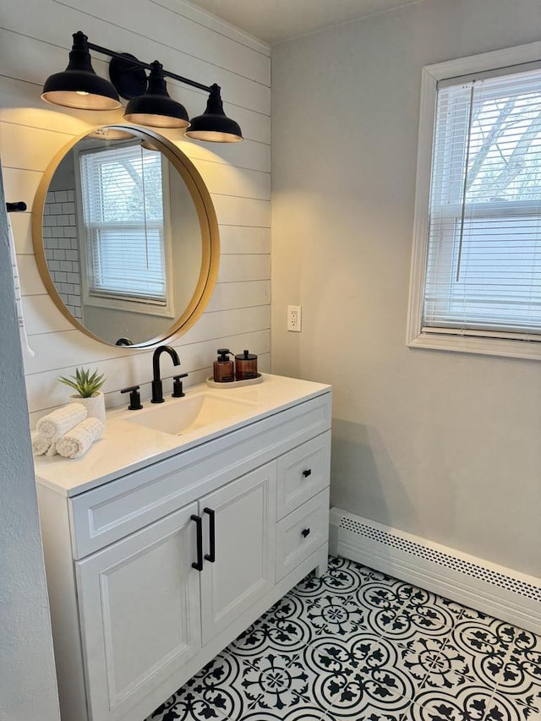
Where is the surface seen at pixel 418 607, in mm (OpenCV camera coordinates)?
(612, 1024, 2172)

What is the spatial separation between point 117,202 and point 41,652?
1431 mm

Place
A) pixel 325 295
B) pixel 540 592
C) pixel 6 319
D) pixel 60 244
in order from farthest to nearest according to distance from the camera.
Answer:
pixel 325 295 → pixel 540 592 → pixel 60 244 → pixel 6 319

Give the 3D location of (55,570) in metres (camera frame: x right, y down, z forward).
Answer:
(-0.56, 0.55, 1.36)

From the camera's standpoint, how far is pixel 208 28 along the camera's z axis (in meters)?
2.08

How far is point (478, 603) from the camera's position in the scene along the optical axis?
84.5 inches

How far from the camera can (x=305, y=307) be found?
2500mm

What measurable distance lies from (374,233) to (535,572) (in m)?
1.51

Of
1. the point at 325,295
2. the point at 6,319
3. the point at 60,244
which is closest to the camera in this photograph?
the point at 6,319

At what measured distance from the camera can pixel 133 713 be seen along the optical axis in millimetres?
1519

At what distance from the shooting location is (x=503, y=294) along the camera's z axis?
198 cm

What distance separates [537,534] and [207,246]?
175 centimetres

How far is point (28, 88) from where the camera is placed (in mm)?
1529

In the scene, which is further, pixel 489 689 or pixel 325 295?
pixel 325 295

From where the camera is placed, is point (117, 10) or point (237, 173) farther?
point (237, 173)

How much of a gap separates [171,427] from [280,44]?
69.4 inches

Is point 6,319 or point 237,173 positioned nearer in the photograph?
point 6,319

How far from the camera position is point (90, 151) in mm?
1723

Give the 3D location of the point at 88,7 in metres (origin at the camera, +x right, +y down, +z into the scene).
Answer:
(-0.58, -1.12, 1.66)

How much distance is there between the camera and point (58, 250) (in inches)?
65.6

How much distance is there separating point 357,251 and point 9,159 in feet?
4.52

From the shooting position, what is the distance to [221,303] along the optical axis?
91.3 inches

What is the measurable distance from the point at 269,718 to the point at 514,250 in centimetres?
181
